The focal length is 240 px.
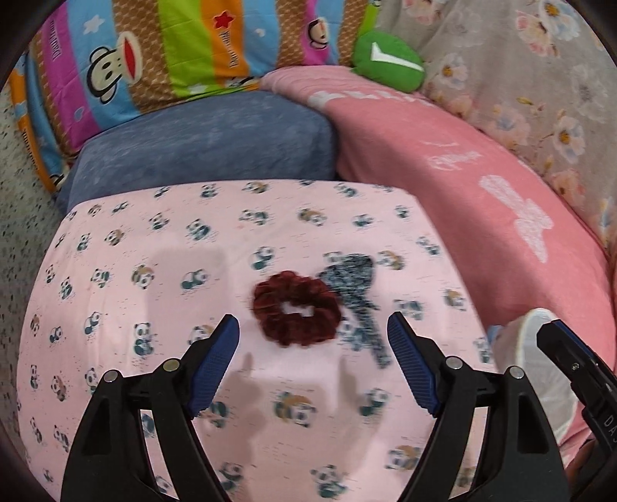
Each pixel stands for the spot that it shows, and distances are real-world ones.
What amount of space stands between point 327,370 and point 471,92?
3.633 ft

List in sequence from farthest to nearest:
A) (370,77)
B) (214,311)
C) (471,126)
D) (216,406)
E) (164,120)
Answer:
(370,77) > (471,126) > (164,120) > (214,311) > (216,406)

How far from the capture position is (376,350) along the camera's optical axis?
0.686 ft

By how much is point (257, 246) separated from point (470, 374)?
0.24 m

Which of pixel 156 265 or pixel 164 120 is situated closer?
pixel 156 265

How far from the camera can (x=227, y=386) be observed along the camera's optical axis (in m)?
0.17

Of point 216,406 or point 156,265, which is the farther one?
point 156,265

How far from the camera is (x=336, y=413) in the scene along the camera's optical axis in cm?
16.9

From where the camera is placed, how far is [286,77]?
0.66m

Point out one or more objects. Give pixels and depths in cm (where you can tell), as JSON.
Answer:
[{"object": "panda-print cloth", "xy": [154, 309], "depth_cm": 19.8}, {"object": "black-and-white patterned hair tie", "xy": [353, 282]}, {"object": "dark red scrunchie", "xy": [297, 307], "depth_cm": 21.3}]

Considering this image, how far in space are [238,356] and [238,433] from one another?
0.07m

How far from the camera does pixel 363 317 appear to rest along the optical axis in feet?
0.75

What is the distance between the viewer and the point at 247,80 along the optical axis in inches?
26.51

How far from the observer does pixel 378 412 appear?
17.2 cm

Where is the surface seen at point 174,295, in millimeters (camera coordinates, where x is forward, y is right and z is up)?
(212, -143, -43)

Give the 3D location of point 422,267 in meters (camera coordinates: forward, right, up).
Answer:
(0.282, 0.139, -0.018)

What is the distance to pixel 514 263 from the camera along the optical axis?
11.76 inches

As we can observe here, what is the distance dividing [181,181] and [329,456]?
1.598 feet
